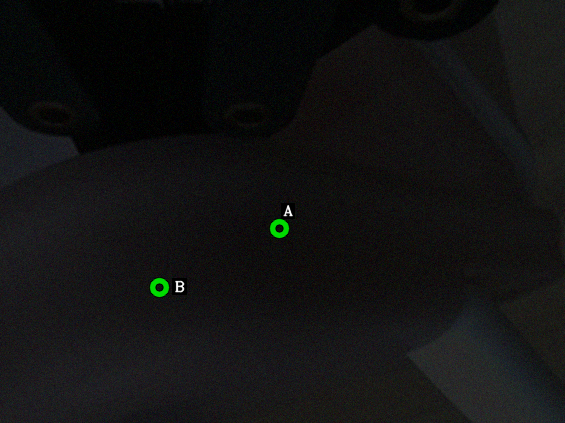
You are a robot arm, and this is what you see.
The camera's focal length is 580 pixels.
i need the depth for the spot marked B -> Roughly 2.8in from the viewpoint.
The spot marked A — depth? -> Its depth is about 3.1in.
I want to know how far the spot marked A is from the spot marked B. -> roughly 0.7in
